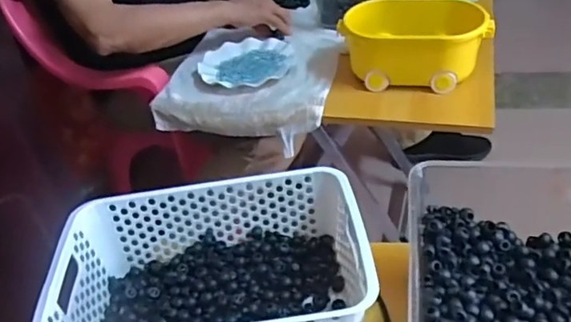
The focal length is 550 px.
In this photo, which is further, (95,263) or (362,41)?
(362,41)

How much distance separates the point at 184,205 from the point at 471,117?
19.47 inches

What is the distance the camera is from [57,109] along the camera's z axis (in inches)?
60.71

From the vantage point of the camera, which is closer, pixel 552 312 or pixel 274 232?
pixel 552 312

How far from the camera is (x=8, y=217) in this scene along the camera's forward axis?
842mm

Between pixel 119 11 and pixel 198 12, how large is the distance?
0.145 metres

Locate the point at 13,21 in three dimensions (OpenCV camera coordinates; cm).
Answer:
(-54.7, -27.9, 113.1)

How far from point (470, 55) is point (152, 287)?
24.40 inches

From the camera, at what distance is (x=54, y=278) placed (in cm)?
53.5

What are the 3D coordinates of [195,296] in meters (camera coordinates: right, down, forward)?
(-0.100, 0.150, 0.604)

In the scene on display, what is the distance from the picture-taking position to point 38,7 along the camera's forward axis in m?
1.214

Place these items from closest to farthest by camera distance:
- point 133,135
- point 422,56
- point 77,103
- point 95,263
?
1. point 95,263
2. point 422,56
3. point 133,135
4. point 77,103

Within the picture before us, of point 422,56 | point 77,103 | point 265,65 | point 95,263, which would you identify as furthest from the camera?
point 77,103

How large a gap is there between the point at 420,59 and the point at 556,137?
0.828 metres

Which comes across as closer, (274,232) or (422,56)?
(274,232)

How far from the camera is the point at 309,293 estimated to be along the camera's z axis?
61.1 cm

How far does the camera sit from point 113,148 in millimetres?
1323

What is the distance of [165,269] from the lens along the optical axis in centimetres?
64.8

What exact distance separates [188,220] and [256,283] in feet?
0.372

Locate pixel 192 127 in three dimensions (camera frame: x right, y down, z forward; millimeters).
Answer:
(-165, -59, 989)

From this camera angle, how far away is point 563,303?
507mm

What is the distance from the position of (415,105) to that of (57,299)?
2.080 ft

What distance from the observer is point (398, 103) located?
938mm
